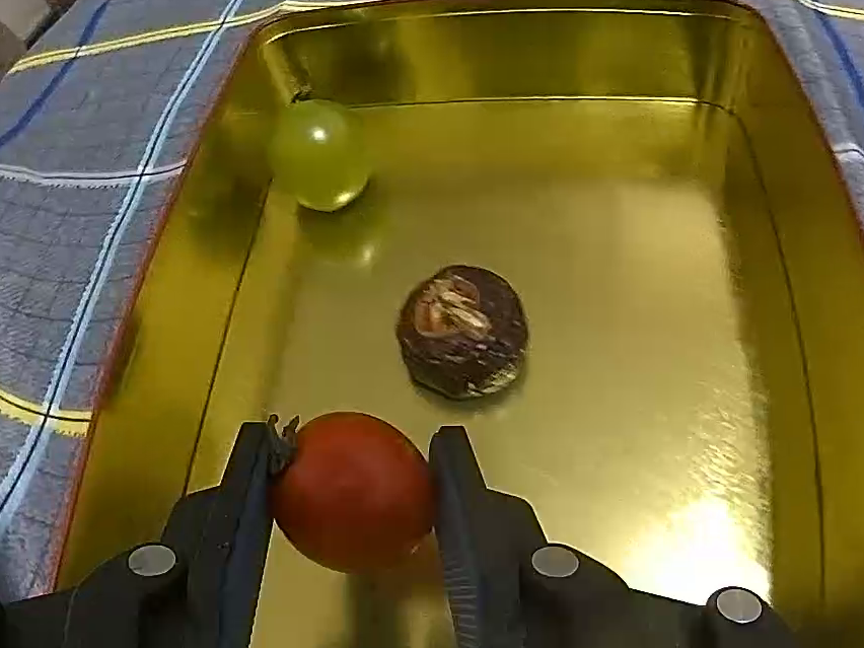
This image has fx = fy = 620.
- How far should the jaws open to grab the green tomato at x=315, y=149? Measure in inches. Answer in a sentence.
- I'd estimate 1.2 inches.
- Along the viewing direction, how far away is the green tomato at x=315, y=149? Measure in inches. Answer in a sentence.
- The green tomato at x=315, y=149 sits about 7.5 inches away.
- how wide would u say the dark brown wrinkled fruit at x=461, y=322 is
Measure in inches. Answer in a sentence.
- It measures about 1.3 inches.
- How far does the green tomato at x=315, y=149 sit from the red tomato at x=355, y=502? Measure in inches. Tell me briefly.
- Close to 4.7 inches.
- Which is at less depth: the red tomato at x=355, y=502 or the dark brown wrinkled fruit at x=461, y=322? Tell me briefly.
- The red tomato, I think.
